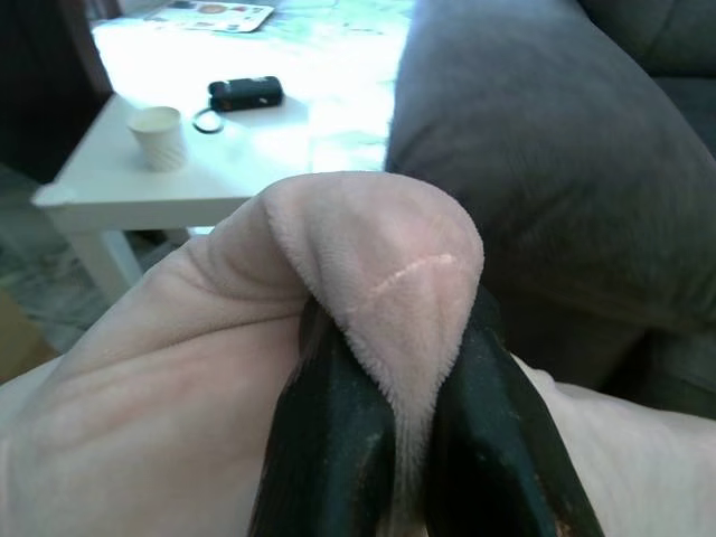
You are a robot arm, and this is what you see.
Find the plush fabric and give the pixel.
Answer:
(380, 245)
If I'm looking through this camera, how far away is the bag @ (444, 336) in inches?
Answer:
I can't find the bag in this picture.
Pixel (351, 210) is how far from pixel (154, 275) in inches?
Answer:
Around 2.8 inches, point to point.
Is pixel (185, 326) nearer the camera than pixel (339, 190), or is it the reverse?
Answer:
Pixel (339, 190), it seems.
